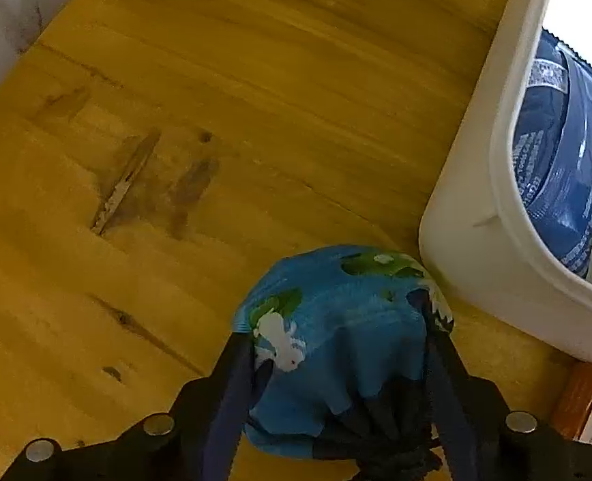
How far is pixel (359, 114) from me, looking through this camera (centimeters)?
About 16 centimeters.
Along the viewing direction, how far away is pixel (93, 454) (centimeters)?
About 7 centimeters from the camera.
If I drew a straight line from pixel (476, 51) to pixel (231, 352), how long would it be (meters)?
0.17 meters or so.
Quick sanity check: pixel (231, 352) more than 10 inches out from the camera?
no
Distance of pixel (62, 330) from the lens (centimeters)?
Roughly 14 centimeters.
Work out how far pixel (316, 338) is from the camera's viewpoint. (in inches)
Looks like 4 inches.
